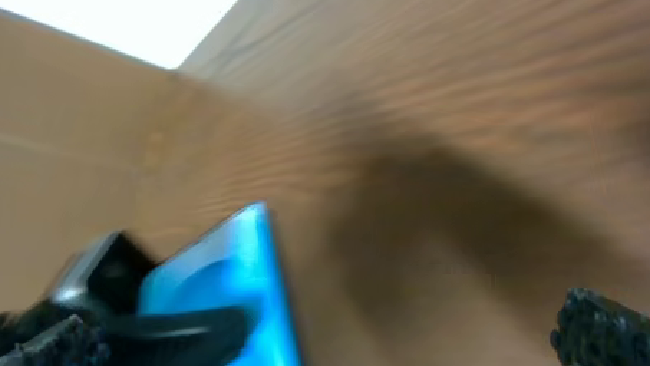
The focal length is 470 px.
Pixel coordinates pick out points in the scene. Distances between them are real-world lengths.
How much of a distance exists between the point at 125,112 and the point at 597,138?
2.675 ft

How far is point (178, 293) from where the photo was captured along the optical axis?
220mm

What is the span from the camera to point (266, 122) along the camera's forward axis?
0.499 m

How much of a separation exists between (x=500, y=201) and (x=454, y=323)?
0.068 meters

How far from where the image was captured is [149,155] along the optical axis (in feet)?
2.846

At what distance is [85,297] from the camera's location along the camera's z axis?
21.7 centimetres

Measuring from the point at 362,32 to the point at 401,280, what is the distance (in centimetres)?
21.3

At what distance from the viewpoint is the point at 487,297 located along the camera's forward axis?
235mm

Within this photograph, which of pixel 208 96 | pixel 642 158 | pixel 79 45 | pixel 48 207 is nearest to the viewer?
pixel 642 158

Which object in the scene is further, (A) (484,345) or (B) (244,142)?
(B) (244,142)

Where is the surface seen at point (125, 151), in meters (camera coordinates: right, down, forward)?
(-0.368, -0.058, 0.843)

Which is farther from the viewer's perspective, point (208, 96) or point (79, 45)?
point (79, 45)

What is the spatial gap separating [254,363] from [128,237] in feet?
0.411

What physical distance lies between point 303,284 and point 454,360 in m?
0.150

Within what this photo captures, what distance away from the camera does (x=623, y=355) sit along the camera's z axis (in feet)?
0.250

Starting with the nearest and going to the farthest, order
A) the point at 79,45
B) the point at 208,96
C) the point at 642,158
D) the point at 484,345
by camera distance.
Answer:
the point at 642,158 → the point at 484,345 → the point at 208,96 → the point at 79,45

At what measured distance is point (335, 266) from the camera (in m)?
0.341

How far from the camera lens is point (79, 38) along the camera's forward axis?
0.813 m

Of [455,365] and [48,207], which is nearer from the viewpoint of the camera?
[455,365]

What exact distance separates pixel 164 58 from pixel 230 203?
478mm

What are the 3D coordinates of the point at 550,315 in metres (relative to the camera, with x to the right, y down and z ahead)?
(0.099, 0.058, 0.208)

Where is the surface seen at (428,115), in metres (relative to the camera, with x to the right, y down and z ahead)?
(0.066, -0.043, 0.300)

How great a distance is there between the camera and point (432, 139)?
0.293 metres
